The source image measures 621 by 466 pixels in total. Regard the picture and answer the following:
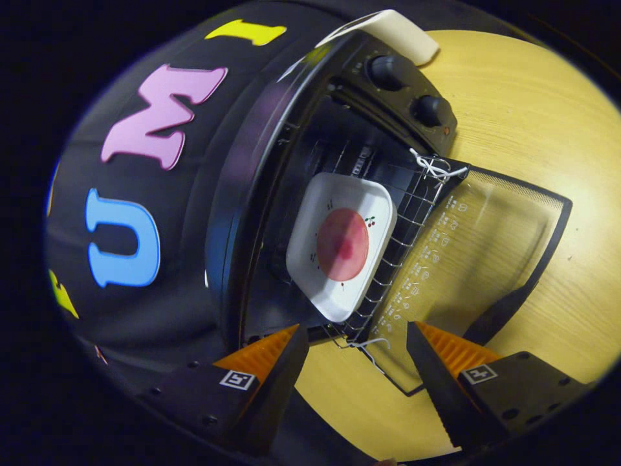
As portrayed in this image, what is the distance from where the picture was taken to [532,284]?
0.09 meters

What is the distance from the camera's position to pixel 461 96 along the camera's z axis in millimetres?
162

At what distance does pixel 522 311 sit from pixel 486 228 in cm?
9.7

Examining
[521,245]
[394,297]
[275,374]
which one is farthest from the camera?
[394,297]

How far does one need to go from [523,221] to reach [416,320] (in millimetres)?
156

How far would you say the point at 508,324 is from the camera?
0.10 metres

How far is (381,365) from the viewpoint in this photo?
194 mm

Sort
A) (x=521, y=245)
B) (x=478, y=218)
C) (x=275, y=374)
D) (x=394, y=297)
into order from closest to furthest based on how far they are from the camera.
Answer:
(x=275, y=374) → (x=521, y=245) → (x=478, y=218) → (x=394, y=297)

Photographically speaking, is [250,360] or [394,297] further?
[394,297]

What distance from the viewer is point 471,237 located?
0.487ft

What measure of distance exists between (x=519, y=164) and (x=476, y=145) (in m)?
0.06

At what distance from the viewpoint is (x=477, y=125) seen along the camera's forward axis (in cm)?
14.8

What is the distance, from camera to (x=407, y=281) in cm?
19.6

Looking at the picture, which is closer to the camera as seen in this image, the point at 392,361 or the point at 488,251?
the point at 488,251

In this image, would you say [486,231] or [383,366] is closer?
[486,231]

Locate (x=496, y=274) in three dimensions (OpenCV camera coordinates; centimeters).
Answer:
(15.5, 4.2, 12.1)

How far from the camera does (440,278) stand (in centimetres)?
16.6

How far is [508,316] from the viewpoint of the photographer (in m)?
0.10

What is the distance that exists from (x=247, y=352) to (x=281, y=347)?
2.2 centimetres

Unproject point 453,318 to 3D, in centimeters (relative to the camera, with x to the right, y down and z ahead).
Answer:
(12.9, 9.4, 14.4)

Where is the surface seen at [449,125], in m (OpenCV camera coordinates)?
(0.142, -0.138, 0.159)

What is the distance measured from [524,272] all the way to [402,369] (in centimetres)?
17.9

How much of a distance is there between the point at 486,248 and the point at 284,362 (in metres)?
0.19
